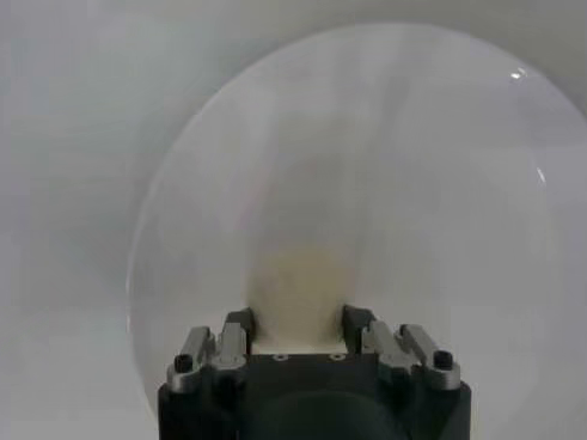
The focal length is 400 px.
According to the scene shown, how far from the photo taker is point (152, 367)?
0.728ft

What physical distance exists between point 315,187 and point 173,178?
83 millimetres

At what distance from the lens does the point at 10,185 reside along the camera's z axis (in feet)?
0.728

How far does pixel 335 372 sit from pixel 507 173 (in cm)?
18.2

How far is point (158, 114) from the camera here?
0.761 ft

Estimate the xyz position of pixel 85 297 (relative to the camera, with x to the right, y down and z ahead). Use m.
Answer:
(-0.125, 0.046, 0.230)

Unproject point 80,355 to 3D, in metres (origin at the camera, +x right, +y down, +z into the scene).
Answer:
(-0.129, 0.082, 0.231)

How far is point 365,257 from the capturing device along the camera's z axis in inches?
9.80

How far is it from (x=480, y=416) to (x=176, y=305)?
21.6 centimetres

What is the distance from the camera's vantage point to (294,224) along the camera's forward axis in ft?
0.789

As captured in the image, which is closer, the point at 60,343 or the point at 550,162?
the point at 60,343

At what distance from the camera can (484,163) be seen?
254 millimetres

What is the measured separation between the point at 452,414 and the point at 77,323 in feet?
0.680

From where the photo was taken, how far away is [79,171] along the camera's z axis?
0.227 m

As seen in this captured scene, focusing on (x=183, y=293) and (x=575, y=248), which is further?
(x=575, y=248)

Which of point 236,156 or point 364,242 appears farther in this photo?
point 364,242

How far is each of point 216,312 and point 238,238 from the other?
4.7 cm

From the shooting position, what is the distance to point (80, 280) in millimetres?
229

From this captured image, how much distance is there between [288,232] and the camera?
0.789 ft

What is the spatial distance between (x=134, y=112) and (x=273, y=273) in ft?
0.412

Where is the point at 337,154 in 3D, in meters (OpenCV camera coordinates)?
(0.027, -0.039, 0.241)
